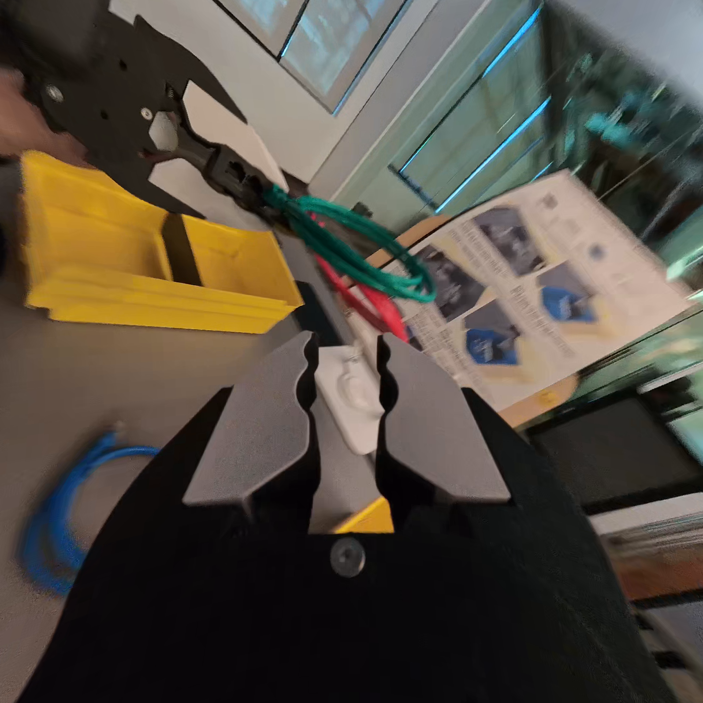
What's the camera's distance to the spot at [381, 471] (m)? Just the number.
0.073
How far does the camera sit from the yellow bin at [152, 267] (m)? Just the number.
0.442
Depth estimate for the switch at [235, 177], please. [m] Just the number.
0.217
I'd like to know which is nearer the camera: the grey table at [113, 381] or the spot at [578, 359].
grey table at [113, 381]
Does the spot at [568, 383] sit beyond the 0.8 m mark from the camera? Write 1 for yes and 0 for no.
0
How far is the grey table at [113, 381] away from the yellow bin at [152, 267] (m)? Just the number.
0.201
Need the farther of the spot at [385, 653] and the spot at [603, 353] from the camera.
spot at [603, 353]
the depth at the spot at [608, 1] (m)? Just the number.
2.011
